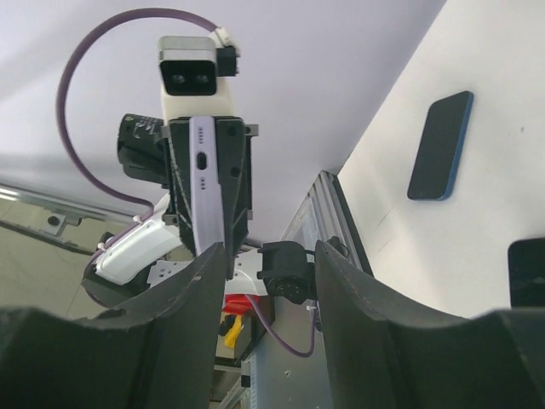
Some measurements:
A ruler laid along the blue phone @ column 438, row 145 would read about 15 cm.
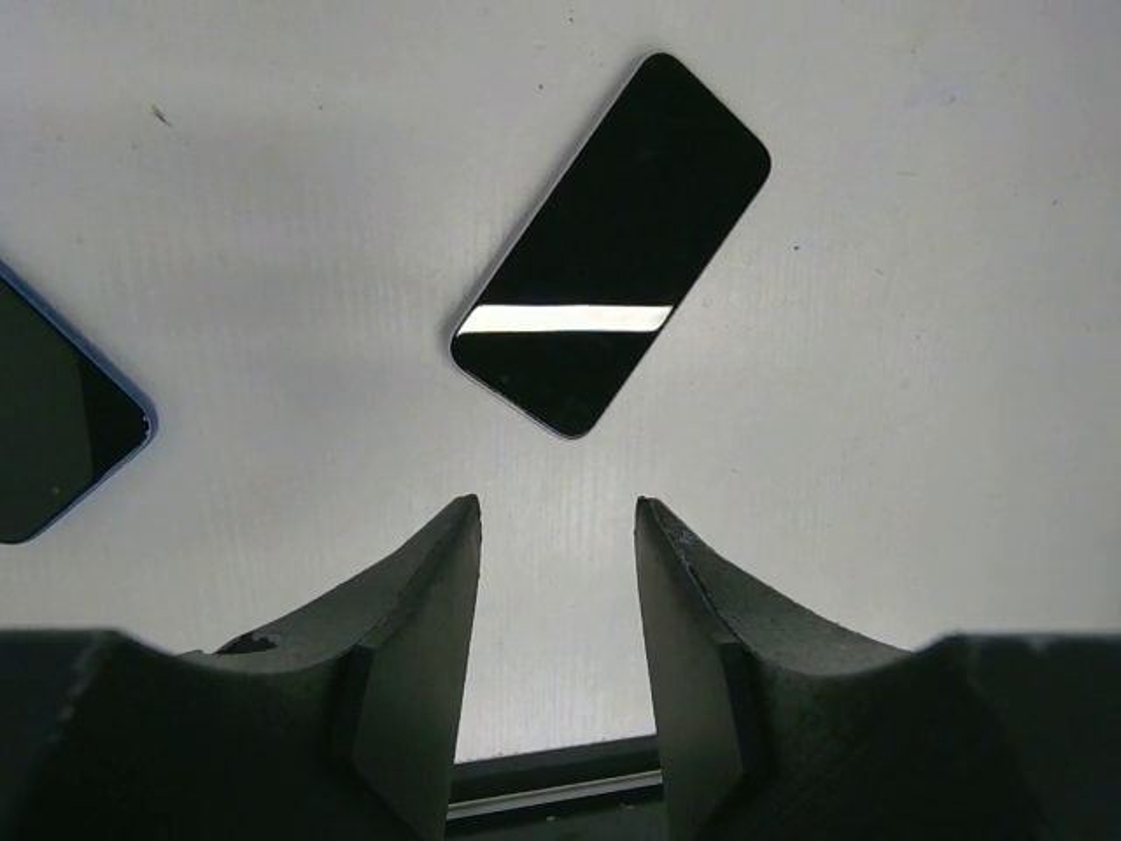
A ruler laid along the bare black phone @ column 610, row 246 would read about 14 cm.
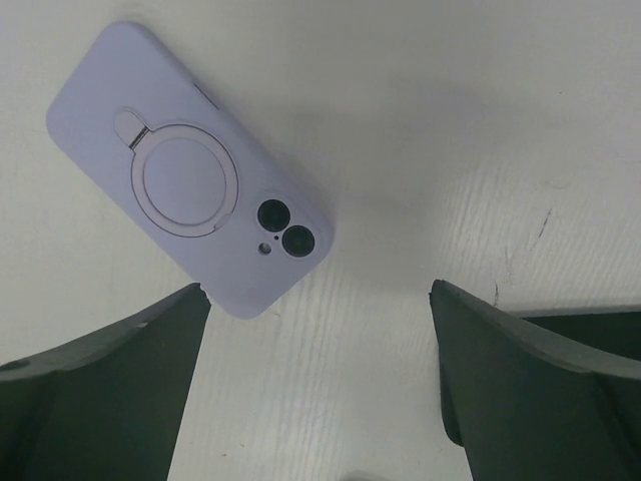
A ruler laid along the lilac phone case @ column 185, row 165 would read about 15 cm.
